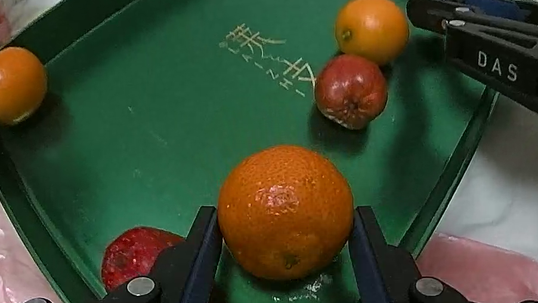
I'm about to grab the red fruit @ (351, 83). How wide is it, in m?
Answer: 0.032 m, roughly.
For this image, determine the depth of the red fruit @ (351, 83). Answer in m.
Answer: I'd say 0.152 m.
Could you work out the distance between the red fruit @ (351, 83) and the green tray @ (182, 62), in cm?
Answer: Approximately 9.3 cm.
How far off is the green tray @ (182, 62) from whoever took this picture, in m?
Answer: Roughly 0.191 m from the viewpoint.
